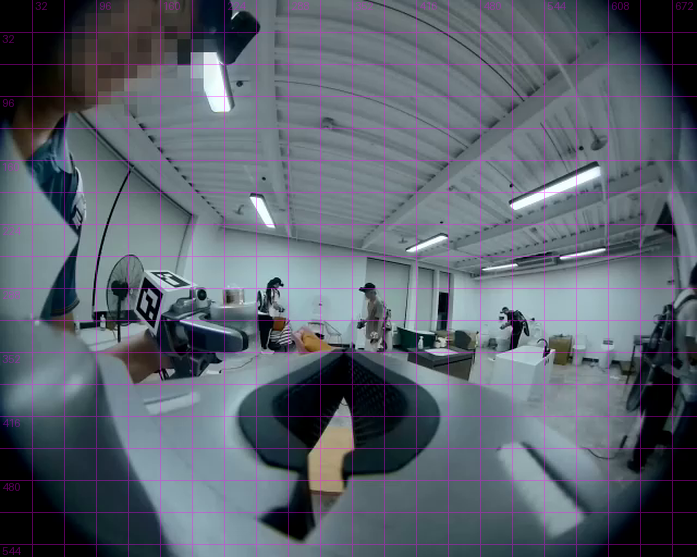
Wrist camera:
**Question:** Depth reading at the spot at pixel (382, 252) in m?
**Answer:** 4.75

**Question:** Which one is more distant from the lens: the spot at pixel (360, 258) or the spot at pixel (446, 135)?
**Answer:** spot at pixel (360, 258)

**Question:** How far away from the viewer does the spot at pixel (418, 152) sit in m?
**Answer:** 1.47

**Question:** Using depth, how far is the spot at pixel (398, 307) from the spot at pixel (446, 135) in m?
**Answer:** 4.52

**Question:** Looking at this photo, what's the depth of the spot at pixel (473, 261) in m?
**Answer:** 4.60

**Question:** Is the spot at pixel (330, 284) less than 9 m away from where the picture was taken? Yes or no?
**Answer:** Yes

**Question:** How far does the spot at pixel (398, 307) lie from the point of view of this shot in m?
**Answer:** 4.94

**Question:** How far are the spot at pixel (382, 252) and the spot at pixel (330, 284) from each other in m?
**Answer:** 1.79

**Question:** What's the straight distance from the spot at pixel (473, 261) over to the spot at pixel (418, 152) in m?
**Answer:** 4.69

